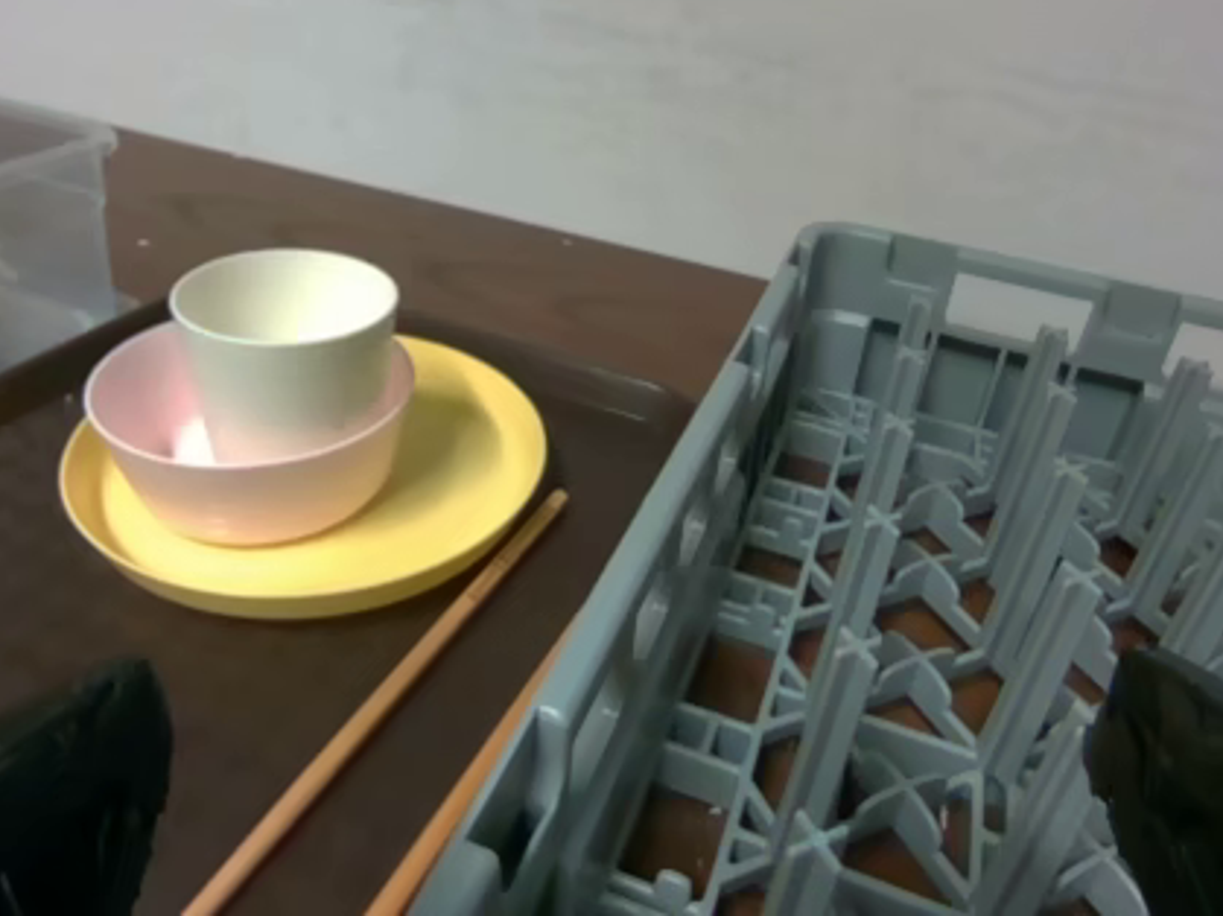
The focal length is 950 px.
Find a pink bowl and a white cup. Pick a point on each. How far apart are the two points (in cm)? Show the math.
Pink bowl: at (269, 503), depth ≈ 33.0 cm
White cup: at (284, 313), depth ≈ 35.5 cm
Difference in the image plane ≈ 6.8 cm
Depth difference = 35.5 − 33.0 = 2.5 cm
Straight-line distance = √(difference in the image plane² + depth difference²) = √(6.8² + 2.5²) = 7.2 cm
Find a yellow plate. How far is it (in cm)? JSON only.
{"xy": [427, 526], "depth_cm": 36.5}
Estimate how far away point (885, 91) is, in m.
0.551
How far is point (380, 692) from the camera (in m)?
0.293
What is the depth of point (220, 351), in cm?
31.0
